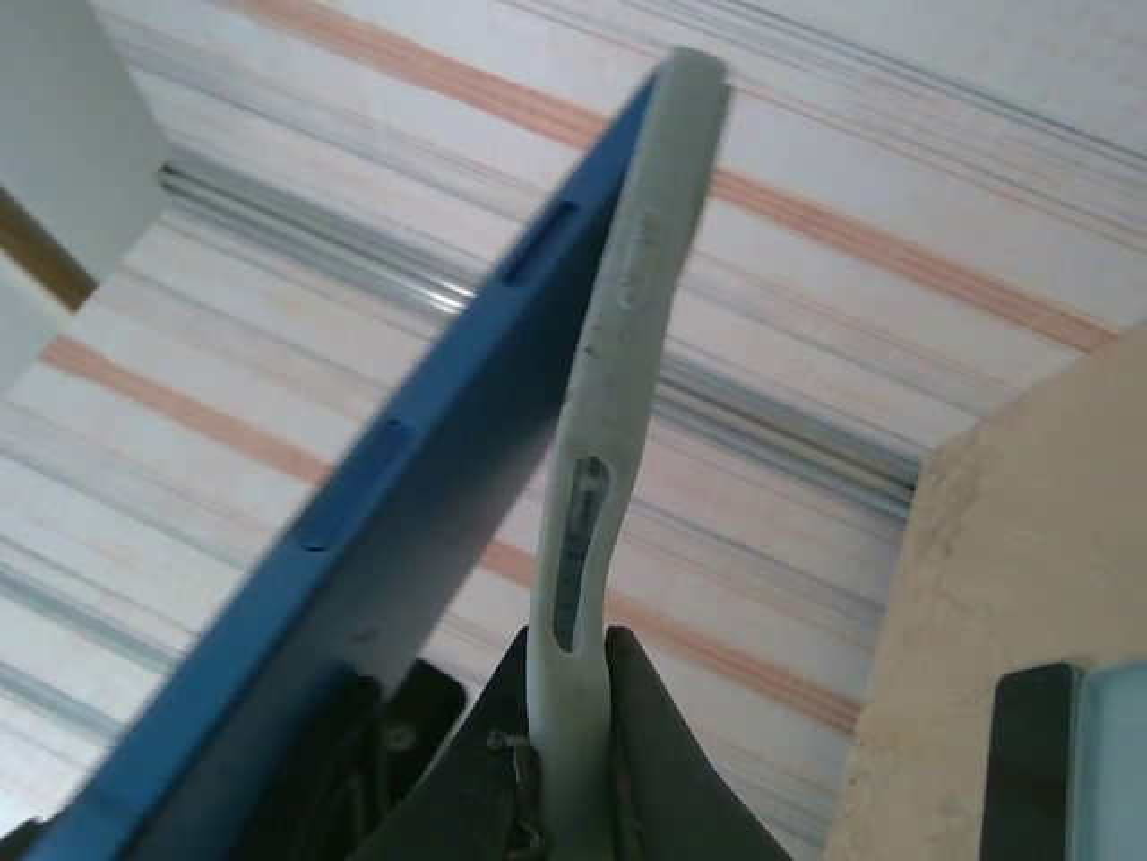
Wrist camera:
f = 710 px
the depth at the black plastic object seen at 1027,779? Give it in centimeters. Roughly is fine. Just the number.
39

